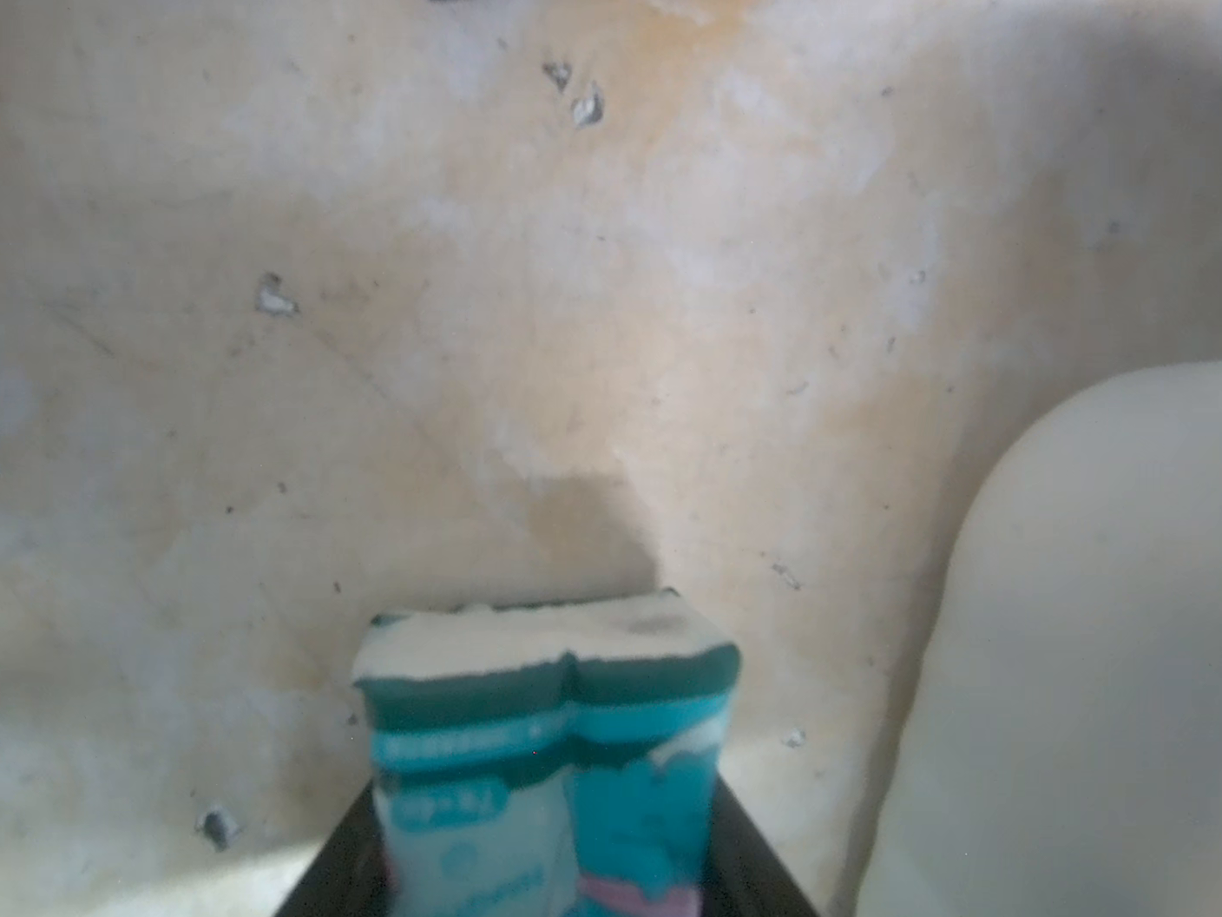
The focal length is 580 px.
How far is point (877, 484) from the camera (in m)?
0.110
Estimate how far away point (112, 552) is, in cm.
8.6
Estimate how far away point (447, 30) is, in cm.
8.6
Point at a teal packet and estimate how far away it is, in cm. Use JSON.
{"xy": [548, 719], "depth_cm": 6.8}
